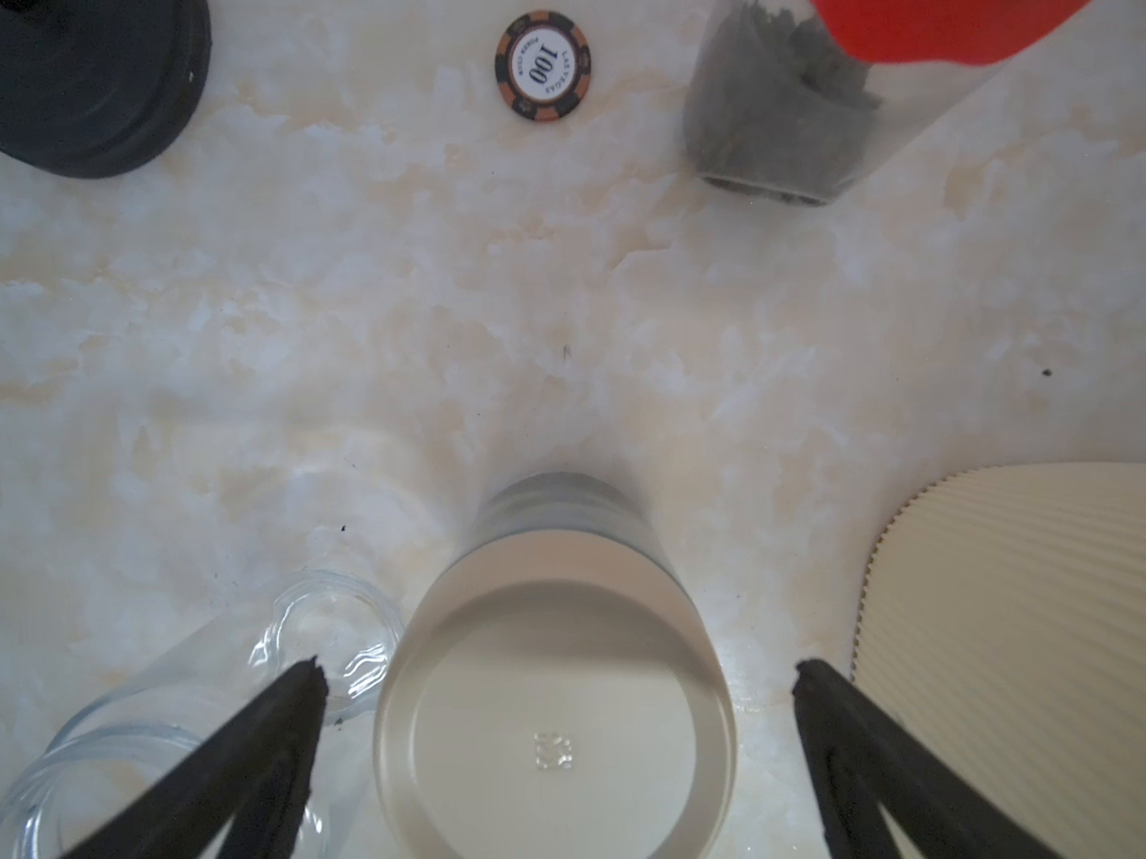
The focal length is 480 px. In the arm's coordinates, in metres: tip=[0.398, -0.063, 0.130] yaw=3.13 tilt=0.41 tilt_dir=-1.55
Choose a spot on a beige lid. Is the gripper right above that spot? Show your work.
Beige lid: pixel (555, 736)
Where the gripper would land: (563, 670)
Offset right in the image ≈ -0.002 m
Offset up in the image ≈ -0.015 m
Image right, in the arm's axes = (cos(yaw), sin(yaw)) = (cos(3.13), sin(3.13)) = (-1.000, 0.012)
Image up, in the arm's axes = (-sin(yaw), cos(yaw)) = (-0.012, -1.000)
Move = offset right × image right + offset up × image up = -0.002 × (-1.000, 0.012) + (-0.015) × (-0.012, -1.000) = (0.002, 0.015) m
Goal = tip + move = (0.398, -0.063) + (0.002, 0.015) = (0.400, -0.048) m
Distance to move = √(0.002² + 0.015²) = 0.015 m
Lined up (within 0.02 m)? 0.015 < 0.02, so yes
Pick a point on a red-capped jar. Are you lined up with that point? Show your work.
Red-capped jar: pixel (781, 112)
Where the gripper would land: (563, 670)
Offset right in the image ≈ 0.058 m
Offset up in the image ≈ 0.125 m
Image right, in the arm's axes = (cos(yaw), sin(yaw)) = (cos(3.13), sin(3.13)) = (-1.000, 0.012)
Image up, in the arm's axes = (-sin(yaw), cos(yaw)) = (-0.012, -1.000)
Move = offset right × image right + offset up × image up = 0.058 × (-1.000, 0.012) + 0.125 × (-0.012, -1.000) = (-0.060, -0.124) m
Goal = tip + move = (0.398, -0.063) + (-0.060, -0.124) = (0.338, -0.187) m
Distance to move = √((-0.060)² + (-0.124)²) = 0.138 m
Lined up (within 0.02 m)? 0.138 ≥ 0.02, so no
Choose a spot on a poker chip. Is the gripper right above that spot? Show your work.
Poker chip: pixel (541, 65)
Where the gripper would land: (563, 670)
Offset right in the image ≈ -0.010 m
Offset up in the image ≈ 0.181 m
Image right, in the arm's axes = (cos(yaw), sin(yaw)) = (cos(3.13), sin(3.13)) = (-1.000, 0.012)
Image up, in the arm's axes = (-sin(yaw), cos(yaw)) = (-0.012, -1.000)
Move = offset right × image right + offset up × image up = -0.010 × (-1.000, 0.012) + 0.181 × (-0.012, -1.000) = (0.008, -0.181) m
Goal = tip + move = (0.398, -0.063) + (0.008, -0.181) = (0.406, -0.244) m
Distance to move = √(0.008² + (-0.181)²) = 0.181 m
Lined up (within 0.02 m)? 0.181 ≥ 0.02, so no
